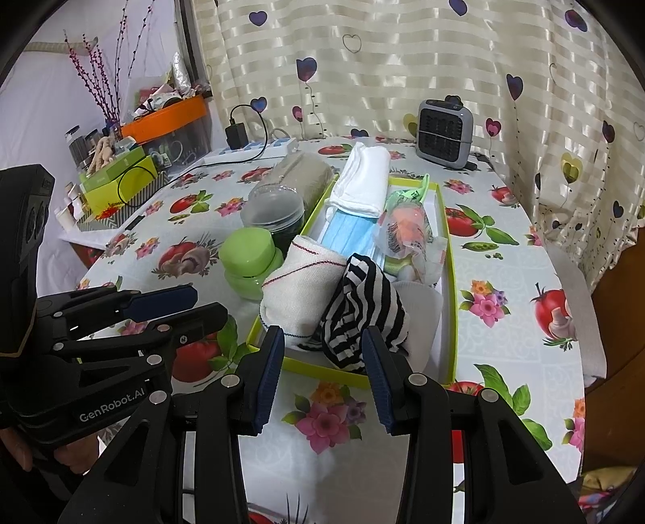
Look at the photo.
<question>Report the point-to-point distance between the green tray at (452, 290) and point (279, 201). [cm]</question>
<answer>19.8 cm</answer>
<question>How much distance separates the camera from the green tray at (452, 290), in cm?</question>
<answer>19.3 cm</answer>
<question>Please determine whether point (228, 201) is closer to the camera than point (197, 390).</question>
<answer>No</answer>
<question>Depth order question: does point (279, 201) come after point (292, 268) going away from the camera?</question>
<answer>Yes</answer>
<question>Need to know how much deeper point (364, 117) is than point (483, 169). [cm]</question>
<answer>11.9 cm</answer>
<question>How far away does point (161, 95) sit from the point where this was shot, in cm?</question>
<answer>47.2 cm</answer>
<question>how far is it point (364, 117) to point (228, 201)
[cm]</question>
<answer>40.4 cm</answer>
